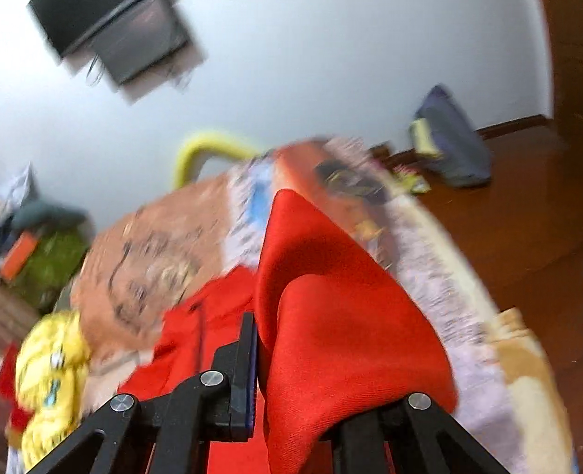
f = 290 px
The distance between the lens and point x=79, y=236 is 144.9cm.
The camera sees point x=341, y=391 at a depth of 6.6cm.
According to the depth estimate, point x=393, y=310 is 11.1cm from the camera.
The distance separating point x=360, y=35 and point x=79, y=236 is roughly 191.0cm.
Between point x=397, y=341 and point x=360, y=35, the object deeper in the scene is point x=360, y=35.
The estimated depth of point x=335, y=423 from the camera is 6.0cm.
